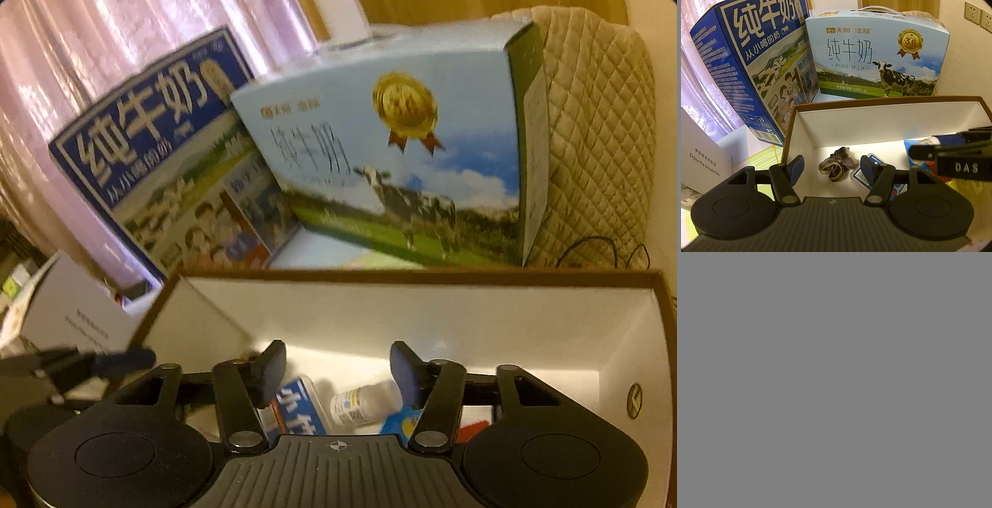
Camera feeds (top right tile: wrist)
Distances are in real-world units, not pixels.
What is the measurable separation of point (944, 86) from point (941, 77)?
5.2 cm

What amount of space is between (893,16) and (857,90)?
0.190 meters

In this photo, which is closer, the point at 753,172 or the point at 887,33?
the point at 753,172

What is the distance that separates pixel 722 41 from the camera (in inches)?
4.29

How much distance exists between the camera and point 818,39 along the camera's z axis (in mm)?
259

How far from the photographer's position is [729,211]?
0.042 meters

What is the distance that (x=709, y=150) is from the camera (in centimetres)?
20.5

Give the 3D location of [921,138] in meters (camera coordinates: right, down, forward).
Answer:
(0.183, 0.032, 0.260)

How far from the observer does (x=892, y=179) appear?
77 mm

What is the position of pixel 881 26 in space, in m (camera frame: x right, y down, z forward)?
(0.083, -0.166, 0.197)

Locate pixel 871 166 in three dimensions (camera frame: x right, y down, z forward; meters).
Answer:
(0.029, 0.033, 0.102)

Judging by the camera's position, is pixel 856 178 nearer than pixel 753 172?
No

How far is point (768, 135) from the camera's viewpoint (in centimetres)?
26.3

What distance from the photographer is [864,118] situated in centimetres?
21.1

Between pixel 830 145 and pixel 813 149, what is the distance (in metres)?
0.033

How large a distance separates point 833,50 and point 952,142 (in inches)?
10.45

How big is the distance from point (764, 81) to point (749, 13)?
10.4cm

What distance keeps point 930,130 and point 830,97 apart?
0.250 metres

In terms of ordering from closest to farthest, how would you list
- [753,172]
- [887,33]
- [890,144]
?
[753,172] → [887,33] → [890,144]

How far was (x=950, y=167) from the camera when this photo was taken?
8.1 centimetres

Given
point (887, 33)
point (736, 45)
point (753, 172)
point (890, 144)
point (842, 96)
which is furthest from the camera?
point (842, 96)

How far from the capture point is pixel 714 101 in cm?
88.8

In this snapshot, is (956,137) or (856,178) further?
(856,178)
